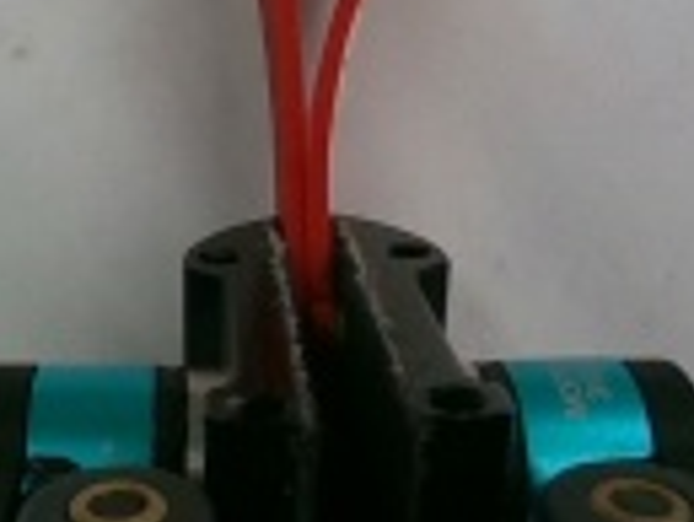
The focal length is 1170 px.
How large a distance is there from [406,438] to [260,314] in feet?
0.049

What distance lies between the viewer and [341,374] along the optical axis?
8.9cm

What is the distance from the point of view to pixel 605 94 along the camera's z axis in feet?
0.395

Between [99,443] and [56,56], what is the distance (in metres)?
0.048

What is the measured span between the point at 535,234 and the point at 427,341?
38 mm

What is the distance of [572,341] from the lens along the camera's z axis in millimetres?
114

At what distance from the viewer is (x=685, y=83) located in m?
0.122

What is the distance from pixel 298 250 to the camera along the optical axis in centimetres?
9.3

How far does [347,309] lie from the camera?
3.49 inches

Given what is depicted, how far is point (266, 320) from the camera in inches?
3.30

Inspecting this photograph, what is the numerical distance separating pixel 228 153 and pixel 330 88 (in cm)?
1.2

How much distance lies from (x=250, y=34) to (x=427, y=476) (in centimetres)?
5.7

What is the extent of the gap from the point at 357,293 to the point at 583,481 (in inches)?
0.86

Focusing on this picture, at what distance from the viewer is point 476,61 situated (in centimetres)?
12.0

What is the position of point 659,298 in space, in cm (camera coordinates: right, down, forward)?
(2.9, 0.4, 11.6)

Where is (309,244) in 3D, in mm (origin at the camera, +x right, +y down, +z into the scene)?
(-3, -1, 93)

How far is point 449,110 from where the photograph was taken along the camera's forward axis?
11.8cm

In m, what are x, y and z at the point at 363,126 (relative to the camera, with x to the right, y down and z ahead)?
(0.001, -0.013, 0.117)
